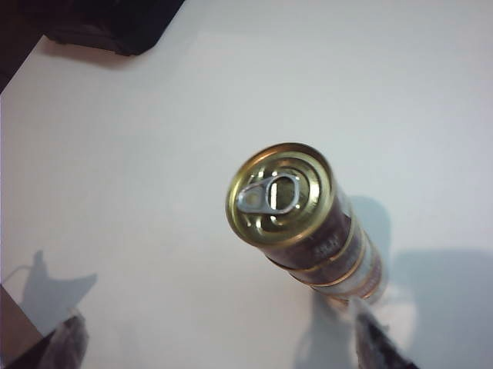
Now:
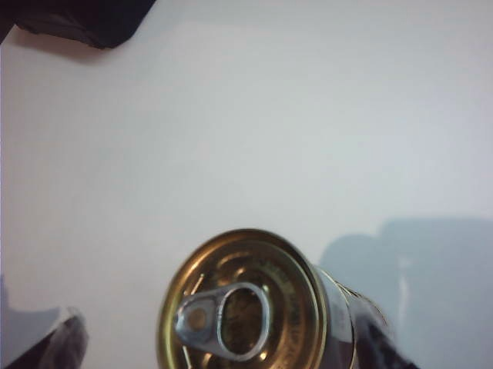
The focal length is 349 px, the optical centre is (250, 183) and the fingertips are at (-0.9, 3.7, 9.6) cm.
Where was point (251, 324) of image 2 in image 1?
[287, 195]
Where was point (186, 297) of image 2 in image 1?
[243, 188]
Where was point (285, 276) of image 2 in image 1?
[309, 168]
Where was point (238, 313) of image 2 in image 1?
[278, 190]
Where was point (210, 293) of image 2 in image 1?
[259, 183]
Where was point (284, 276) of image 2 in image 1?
[308, 168]
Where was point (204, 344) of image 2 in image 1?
[258, 209]
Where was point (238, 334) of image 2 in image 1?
[279, 201]
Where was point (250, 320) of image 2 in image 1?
[286, 193]
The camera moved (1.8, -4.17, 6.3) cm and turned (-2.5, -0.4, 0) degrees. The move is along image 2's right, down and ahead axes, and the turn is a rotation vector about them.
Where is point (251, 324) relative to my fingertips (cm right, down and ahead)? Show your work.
Match in image 1: (287, 195)
Lens distortion: small
Without the rotation = (287, 195) rotated by (2.5, 0.4, 0) degrees = (289, 180)
Disparity in y = 180 - 324 = -144 px
Pixels from centre = 180 - 183 = -3 px
Depth = (focal length * move down - pixels from centre * move ahead) / disparity = (349 * (-4.17) - (-3) * 6.3) / (-144) = (-1455.33 - (-18.9)) / (-144) = -1436.43 / (-144) = 10.0 cm
Right of the camera = (x - centre x) * depth / focal length = (251 - 250) * 10.0 / 349 = 0.0 cm
Down from the camera = (y - centre y) * depth / focal length = (324 - 183) * 10.0 / 349 = 4.0 cm
From the fingertips = (right, down, depth) - fingertips = (0.0, 4.0, 10.0) - (-0.9, 3.7, 9.6) = (0.9, 0.3, 0.4) cm
If I closed now, would that point be between the fingertips? yes
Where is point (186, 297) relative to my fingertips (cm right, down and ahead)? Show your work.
Match in image 1: (243, 188)
Lens distortion: small
Without the rotation = (243, 188) rotated by (2.5, 0.4, 0) degrees = (245, 173)
Disparity in y = 173 - 297 = -124 px
Pixels from centre = 173 - 183 = -10 px
Depth = (focal length * move down - pixels from centre * move ahead) / disparity = (349 * (-4.17) - (-10) * 6.3) / (-124) = (-1455.33 - (-63)) / (-124) = -1392.33 / (-124) = 11.2 cm
Right of the camera = (x - centre x) * depth / focal length = (186 - 250) * 11.2 / 349 = -2.1 cm
Down from the camera = (y - centre y) * depth / focal length = (297 - 183) * 11.2 / 349 = 3.7 cm
From the fingertips = (right, down, depth) - fingertips = (-2.1, 3.7, 11.2) - (-0.9, 3.7, 9.6) = (-1.2, 0.0, 1.6) cm
If I closed now, would that point be between the fingertips? maybe
